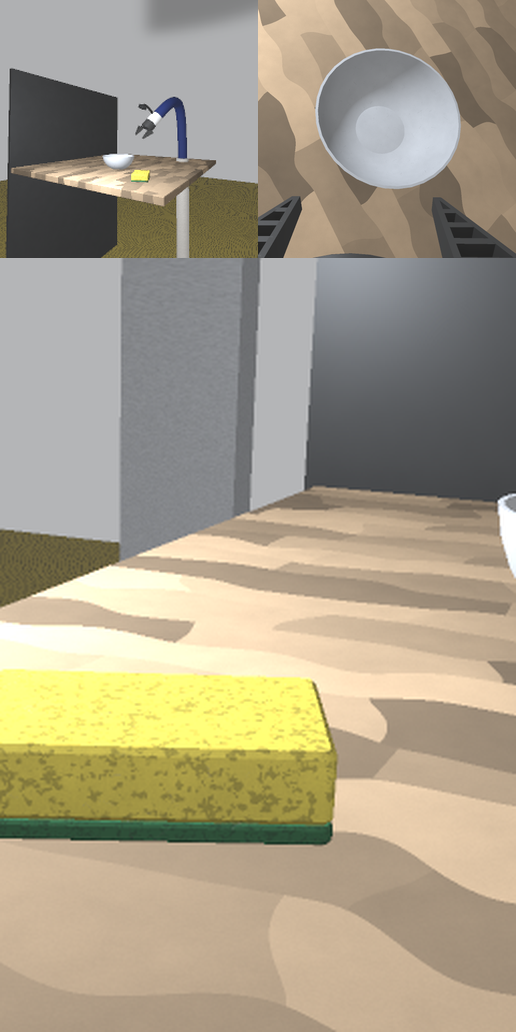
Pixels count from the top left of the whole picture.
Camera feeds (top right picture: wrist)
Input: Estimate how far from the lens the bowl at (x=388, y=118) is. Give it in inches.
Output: 14.7 in
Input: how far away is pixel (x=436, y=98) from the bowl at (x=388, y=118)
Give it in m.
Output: 0.078 m
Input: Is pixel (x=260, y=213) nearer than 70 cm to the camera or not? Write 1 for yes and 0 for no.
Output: 1
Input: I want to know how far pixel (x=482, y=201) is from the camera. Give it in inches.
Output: 14.7 in
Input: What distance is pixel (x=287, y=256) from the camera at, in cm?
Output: 29.1 cm
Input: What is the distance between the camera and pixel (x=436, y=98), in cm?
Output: 35.4 cm
